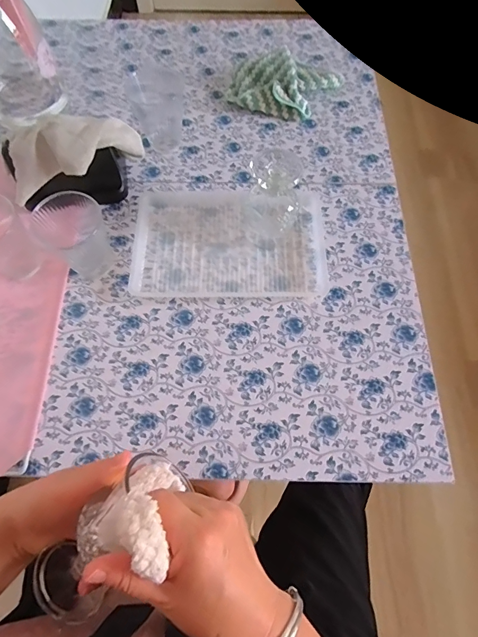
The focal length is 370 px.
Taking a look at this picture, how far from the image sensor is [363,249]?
49.1cm

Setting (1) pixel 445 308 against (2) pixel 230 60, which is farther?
(1) pixel 445 308

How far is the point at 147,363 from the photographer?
1.402ft

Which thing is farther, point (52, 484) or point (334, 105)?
point (334, 105)

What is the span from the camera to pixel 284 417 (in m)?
0.405

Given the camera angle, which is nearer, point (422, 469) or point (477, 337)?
point (422, 469)

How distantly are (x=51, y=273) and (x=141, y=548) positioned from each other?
37.4 cm

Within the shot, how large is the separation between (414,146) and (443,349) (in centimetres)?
82.7

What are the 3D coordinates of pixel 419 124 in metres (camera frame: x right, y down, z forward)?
(0.690, -0.743, 1.405)

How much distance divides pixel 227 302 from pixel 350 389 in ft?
0.581

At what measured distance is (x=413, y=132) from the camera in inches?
55.43

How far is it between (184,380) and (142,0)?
75.95 inches

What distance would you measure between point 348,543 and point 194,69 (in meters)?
0.768

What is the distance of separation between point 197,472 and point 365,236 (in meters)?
0.366

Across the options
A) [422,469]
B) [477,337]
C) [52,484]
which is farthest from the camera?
[477,337]

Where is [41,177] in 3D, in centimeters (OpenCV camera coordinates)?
(-25.3, -18.0, 47.0)

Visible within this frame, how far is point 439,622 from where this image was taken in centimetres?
77.6

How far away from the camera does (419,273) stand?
118.8 cm

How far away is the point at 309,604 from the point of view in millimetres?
372

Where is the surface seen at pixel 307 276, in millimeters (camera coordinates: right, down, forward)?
(88, -54, 473)

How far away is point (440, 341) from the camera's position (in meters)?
1.071

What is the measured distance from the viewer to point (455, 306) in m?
1.136

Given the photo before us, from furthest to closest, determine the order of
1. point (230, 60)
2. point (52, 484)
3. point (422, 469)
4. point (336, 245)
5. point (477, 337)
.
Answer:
point (477, 337), point (230, 60), point (336, 245), point (422, 469), point (52, 484)
